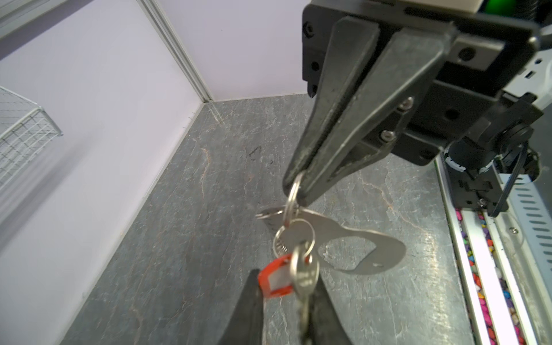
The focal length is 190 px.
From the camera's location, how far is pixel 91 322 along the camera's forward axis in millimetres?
401

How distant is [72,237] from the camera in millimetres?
436

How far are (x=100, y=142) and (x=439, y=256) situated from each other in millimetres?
749

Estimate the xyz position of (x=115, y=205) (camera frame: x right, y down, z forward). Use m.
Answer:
(-0.432, 0.086, 0.511)

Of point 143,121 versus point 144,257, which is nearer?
point 144,257

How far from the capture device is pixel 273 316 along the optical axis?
0.215 feet

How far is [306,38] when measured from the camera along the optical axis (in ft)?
0.377

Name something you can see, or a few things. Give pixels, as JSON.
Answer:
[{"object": "red-tagged key", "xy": [305, 276]}, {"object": "split ring", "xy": [291, 194]}, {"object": "keyring", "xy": [391, 251]}]

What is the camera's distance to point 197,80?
73.9 centimetres

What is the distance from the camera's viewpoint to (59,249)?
417 millimetres

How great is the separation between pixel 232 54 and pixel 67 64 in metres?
0.403

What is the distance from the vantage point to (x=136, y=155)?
56.1cm

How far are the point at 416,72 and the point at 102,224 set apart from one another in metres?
0.664

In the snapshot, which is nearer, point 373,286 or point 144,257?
point 373,286

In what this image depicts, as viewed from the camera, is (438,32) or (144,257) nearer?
(438,32)

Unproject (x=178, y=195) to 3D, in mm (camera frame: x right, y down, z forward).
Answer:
(-275, 65, 529)

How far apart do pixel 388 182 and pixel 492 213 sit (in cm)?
15.1

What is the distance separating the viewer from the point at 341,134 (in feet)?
0.257
